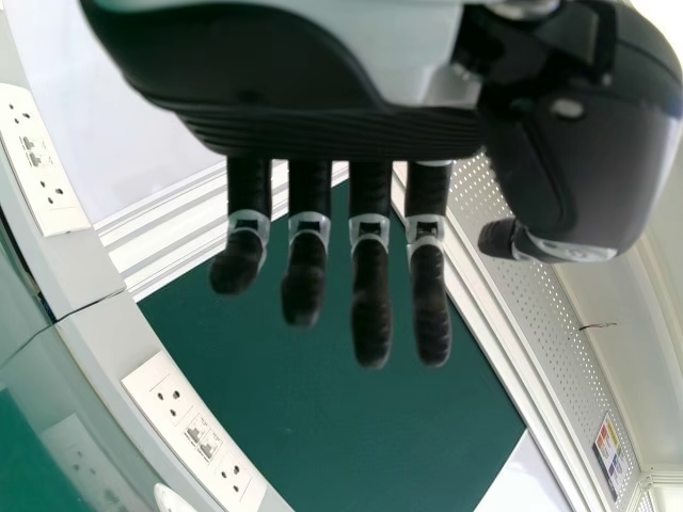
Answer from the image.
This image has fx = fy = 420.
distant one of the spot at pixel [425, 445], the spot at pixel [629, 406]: the spot at pixel [629, 406]
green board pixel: [320, 426]
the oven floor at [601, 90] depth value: oven floor not found
